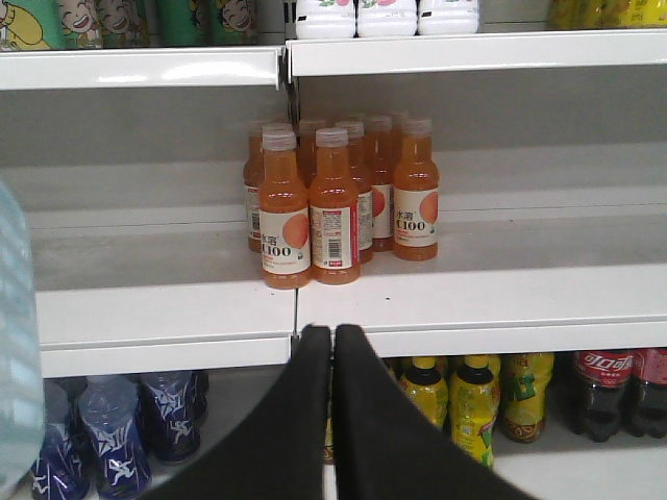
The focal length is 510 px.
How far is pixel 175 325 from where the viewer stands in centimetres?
58.7

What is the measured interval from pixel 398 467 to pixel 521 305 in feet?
1.922

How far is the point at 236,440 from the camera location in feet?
0.235

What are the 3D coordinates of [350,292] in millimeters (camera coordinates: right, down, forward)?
(25, 74, 650)

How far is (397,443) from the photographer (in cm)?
7.1

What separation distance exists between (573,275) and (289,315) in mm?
376

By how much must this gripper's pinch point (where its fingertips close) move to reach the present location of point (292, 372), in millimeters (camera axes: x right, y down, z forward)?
(-7, -5, -28)

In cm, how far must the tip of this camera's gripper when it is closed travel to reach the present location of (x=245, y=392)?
87.1

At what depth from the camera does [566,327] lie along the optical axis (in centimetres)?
56.8

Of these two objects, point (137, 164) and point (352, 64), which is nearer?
point (352, 64)

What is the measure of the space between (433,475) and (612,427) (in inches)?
34.55

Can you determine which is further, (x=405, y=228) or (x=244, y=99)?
(x=244, y=99)

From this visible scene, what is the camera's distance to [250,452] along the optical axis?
0.068 m

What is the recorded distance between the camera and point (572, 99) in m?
0.831

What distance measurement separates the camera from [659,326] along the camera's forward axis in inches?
22.60

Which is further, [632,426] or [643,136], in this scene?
[643,136]

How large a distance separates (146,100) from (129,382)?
423mm

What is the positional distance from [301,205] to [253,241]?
17.0 cm

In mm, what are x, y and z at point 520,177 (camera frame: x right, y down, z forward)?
(320, -96, 872)

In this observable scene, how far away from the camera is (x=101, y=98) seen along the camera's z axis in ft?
2.625

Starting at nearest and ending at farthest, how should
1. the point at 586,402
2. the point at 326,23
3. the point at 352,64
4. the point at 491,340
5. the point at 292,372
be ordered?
the point at 292,372 → the point at 352,64 → the point at 326,23 → the point at 491,340 → the point at 586,402

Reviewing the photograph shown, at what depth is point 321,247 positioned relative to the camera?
0.655 meters

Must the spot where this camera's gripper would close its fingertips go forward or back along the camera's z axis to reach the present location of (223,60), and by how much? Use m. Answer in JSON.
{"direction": "forward", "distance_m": 0.332}

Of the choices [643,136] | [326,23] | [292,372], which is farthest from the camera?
[643,136]

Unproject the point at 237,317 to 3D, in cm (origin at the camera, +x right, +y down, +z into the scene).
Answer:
(-11.0, 9.7, 60.1)

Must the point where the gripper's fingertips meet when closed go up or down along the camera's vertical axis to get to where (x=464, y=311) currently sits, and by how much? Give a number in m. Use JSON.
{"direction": "down", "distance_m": 0.060}

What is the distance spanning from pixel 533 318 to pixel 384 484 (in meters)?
0.566
